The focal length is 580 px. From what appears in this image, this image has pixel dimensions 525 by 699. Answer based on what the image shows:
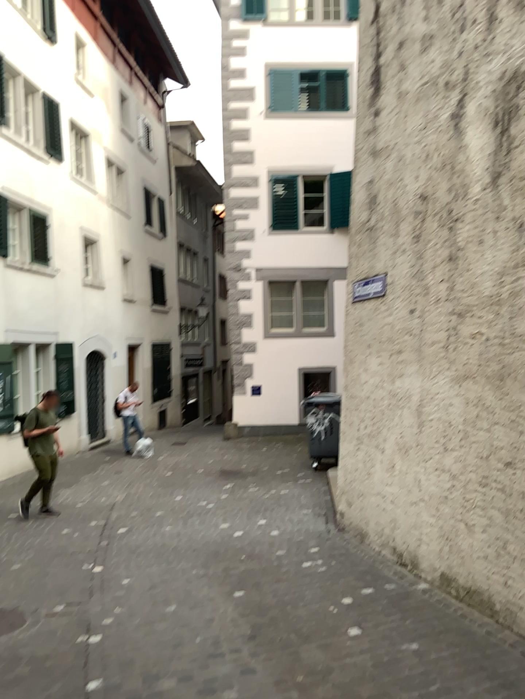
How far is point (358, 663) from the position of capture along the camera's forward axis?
3.44 m

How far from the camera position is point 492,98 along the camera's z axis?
3.90 meters

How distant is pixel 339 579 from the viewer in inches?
192

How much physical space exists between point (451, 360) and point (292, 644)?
2.25m

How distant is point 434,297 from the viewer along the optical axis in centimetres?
462

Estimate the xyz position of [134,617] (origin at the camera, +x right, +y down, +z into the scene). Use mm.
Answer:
(-988, 2058, 4445)

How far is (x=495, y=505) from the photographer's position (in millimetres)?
3754

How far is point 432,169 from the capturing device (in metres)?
4.72

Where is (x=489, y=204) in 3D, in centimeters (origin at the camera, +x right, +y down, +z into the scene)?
(150, -95, 388)

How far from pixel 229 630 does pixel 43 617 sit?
1.55 meters

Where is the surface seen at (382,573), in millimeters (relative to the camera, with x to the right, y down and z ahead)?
(999, 1896, 4887)

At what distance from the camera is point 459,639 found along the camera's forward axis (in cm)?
363

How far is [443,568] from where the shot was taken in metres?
4.36

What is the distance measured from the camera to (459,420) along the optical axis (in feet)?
13.7
